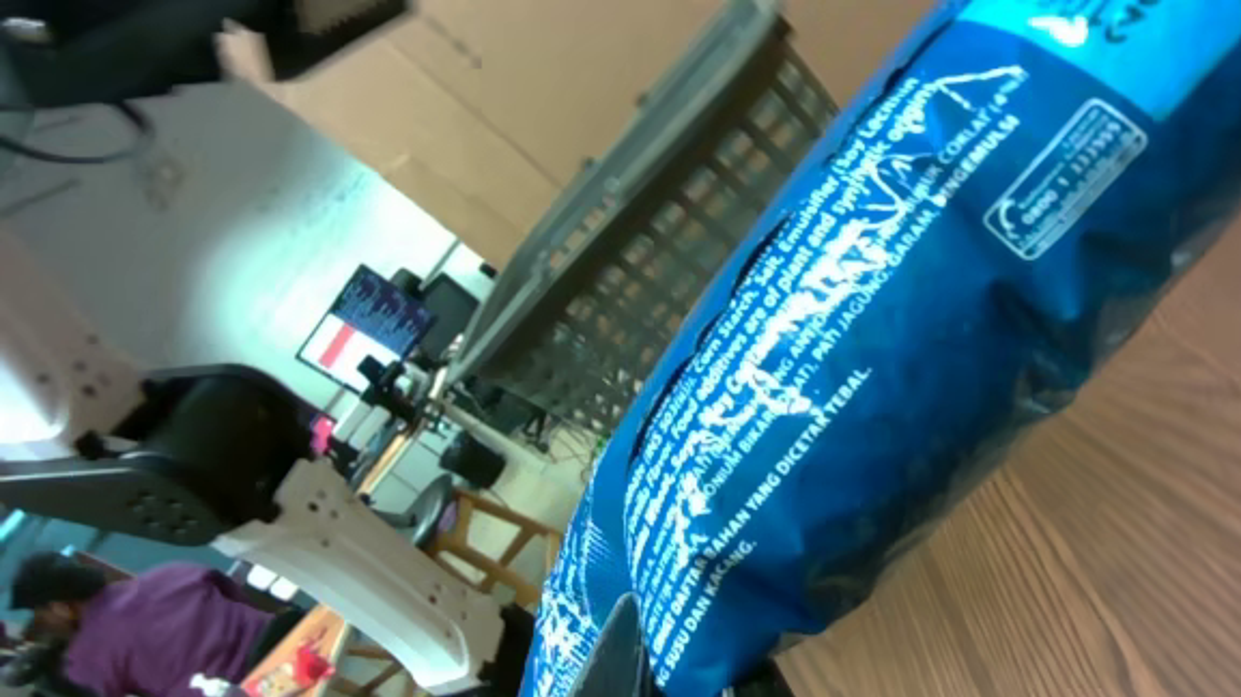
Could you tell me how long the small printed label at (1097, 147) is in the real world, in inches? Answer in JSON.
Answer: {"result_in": 0.7}
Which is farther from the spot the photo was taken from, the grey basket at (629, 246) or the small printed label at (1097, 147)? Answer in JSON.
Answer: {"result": "grey basket"}
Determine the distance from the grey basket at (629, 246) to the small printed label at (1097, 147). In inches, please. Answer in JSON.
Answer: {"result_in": 19.1}
